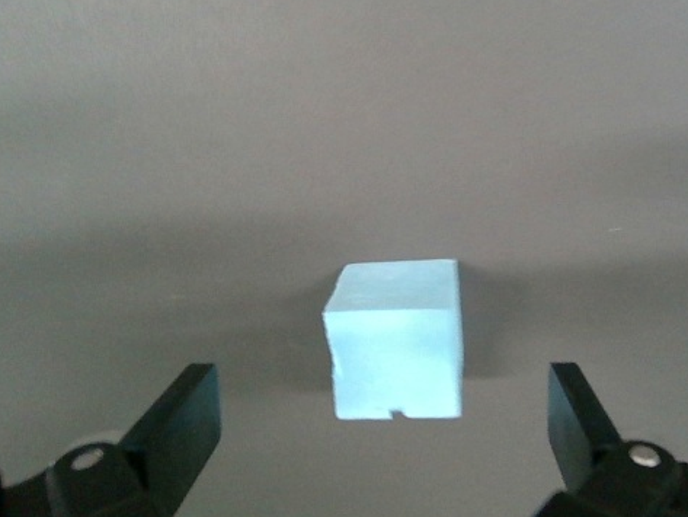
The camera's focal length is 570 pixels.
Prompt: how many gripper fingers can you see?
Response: two

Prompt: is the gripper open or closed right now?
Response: it's open

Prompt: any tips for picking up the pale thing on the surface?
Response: grip it gently by its left and right sides, since it looks like it could be soft and its bottom edge is already nicked.

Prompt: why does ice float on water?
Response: ice is less dense than liquid water because its molecules spread out as it freezes.

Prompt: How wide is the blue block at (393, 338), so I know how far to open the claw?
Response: 6 centimetres

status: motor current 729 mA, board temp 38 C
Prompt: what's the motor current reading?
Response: 729 mA

